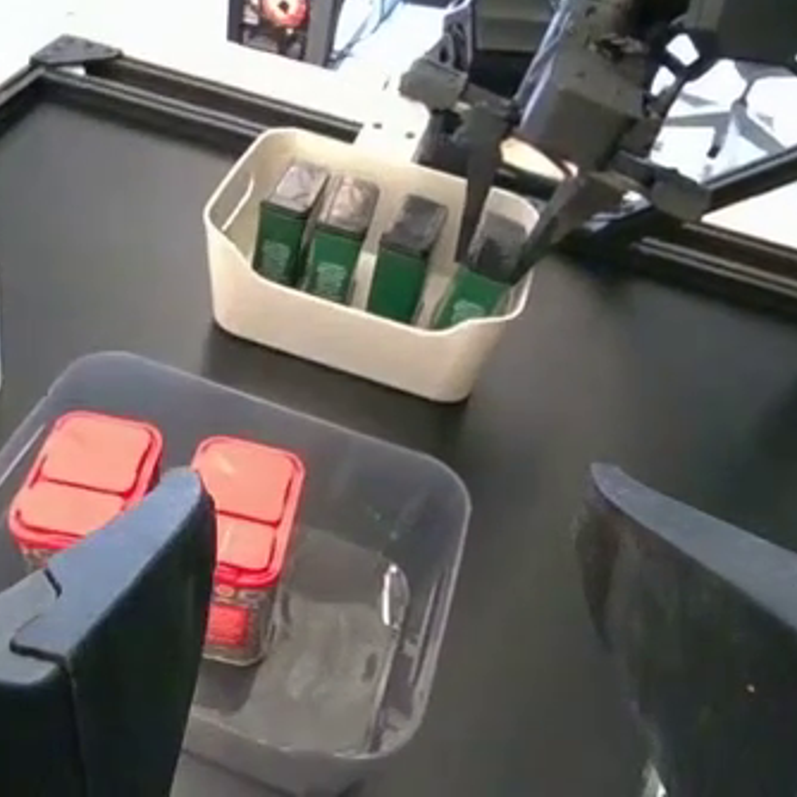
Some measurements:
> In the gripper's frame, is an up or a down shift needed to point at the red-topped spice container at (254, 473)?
down
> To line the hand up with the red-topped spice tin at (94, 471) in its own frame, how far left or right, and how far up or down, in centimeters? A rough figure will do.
10 left, then 9 down
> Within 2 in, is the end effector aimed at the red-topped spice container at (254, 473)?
No.
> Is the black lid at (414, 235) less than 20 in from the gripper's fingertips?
Yes.
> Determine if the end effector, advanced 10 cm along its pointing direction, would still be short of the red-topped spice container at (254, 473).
Yes.
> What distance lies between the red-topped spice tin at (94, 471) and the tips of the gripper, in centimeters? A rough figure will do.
23
